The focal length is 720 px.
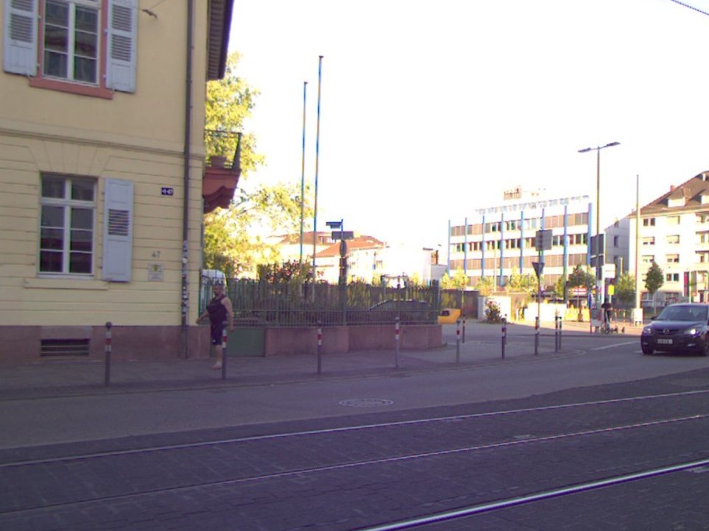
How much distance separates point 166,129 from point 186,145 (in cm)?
52

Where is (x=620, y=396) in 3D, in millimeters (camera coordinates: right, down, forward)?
(3773, 1789, 10038)

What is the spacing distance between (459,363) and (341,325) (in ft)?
11.3

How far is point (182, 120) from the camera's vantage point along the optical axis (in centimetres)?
1597

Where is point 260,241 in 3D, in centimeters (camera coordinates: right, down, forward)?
(-794, -194, 6254)

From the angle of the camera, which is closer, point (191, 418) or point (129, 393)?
point (191, 418)

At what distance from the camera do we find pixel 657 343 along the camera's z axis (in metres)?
19.9

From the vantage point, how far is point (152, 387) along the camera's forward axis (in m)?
11.6

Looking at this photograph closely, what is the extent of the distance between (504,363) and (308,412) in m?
7.83

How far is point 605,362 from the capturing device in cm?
1613

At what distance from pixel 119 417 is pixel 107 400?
1.61m

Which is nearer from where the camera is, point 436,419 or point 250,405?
point 436,419

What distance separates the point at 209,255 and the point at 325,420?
174 feet

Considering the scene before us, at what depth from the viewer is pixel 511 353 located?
18.2 metres

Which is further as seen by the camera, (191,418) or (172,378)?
(172,378)

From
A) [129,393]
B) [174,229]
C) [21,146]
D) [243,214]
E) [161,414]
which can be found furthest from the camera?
[243,214]

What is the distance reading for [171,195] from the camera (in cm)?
1592

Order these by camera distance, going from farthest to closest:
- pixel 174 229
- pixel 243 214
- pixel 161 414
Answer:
pixel 243 214
pixel 174 229
pixel 161 414

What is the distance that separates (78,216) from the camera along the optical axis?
18.6 metres

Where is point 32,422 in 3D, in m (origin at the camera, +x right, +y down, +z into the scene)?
(-3.60, 1.70, 8.28)

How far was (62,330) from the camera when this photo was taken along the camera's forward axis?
14774 mm

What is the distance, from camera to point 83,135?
15.0 metres

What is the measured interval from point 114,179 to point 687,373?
1194 centimetres
